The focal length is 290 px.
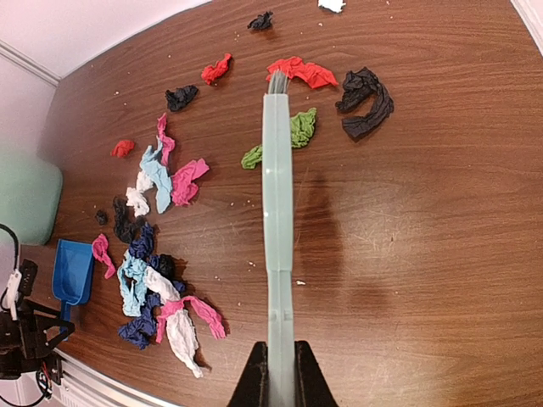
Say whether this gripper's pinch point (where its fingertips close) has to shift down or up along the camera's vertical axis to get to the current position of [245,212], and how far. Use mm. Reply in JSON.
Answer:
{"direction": "up", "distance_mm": 42}

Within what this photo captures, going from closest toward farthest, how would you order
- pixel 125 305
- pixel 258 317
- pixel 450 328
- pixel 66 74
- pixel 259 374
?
pixel 259 374 → pixel 450 328 → pixel 258 317 → pixel 125 305 → pixel 66 74

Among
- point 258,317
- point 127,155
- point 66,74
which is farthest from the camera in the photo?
point 66,74

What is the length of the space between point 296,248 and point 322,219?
0.04 m

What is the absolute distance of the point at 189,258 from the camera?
35.0 centimetres

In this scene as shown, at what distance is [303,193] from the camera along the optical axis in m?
0.32

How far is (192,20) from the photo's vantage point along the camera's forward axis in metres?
0.48

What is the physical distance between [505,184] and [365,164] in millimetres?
165

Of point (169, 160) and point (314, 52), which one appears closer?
point (314, 52)

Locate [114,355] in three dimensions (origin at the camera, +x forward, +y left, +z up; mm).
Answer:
(360, 252, -242)

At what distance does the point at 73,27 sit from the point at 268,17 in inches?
21.14

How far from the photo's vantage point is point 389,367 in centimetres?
24.6

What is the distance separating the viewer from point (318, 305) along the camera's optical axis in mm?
286

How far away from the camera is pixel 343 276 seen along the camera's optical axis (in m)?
0.28

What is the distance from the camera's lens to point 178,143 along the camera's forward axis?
1.315 feet

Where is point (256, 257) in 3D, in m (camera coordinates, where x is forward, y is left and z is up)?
(0.321, 0.021, -0.063)

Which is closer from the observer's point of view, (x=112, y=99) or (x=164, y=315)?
(x=164, y=315)

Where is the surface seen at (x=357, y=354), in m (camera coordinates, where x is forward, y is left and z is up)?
(0.260, -0.085, -0.158)

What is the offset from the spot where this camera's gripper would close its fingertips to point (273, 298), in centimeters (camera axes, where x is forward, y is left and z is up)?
(0.4, 0.2, 2.1)

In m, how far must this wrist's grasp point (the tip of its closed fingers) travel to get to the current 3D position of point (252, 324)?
0.23

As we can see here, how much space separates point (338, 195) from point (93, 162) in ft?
1.48

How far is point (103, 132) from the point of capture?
1.581 feet

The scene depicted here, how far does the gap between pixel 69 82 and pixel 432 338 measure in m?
0.95

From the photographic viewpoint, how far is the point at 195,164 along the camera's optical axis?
1.209 ft

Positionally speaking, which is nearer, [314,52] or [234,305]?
[234,305]

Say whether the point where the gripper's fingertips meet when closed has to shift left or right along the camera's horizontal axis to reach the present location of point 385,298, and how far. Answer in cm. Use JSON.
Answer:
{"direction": "right", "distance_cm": 10.9}

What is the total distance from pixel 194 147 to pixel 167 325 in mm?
240
